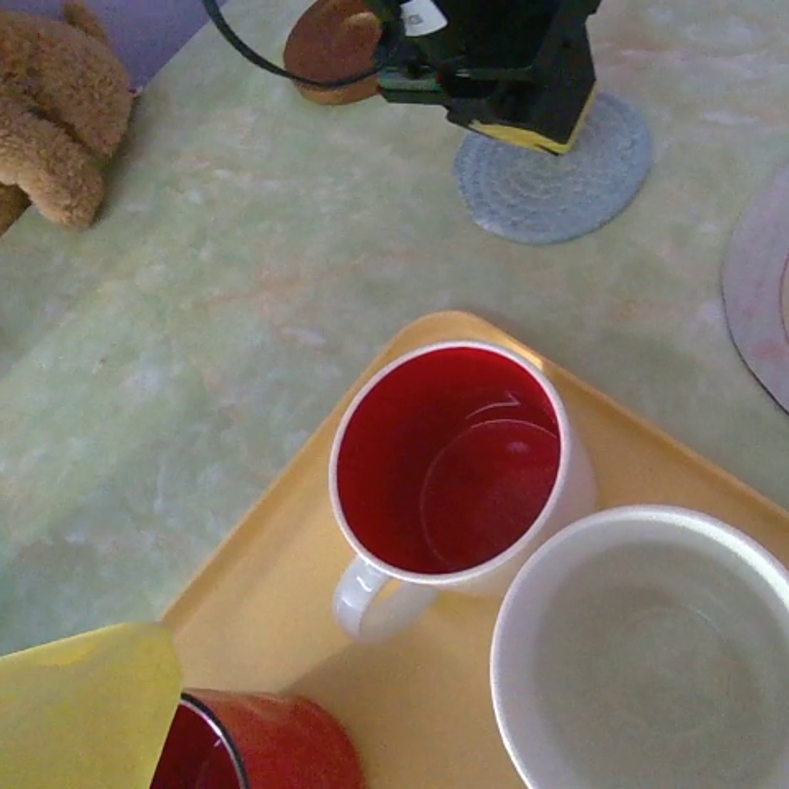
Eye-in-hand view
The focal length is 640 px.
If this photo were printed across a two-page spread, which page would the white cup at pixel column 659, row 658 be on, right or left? Right
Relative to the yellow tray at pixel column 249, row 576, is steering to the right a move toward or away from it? Away from
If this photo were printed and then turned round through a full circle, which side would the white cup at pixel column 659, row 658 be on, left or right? Right
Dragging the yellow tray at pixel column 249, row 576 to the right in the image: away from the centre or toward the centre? Toward the centre
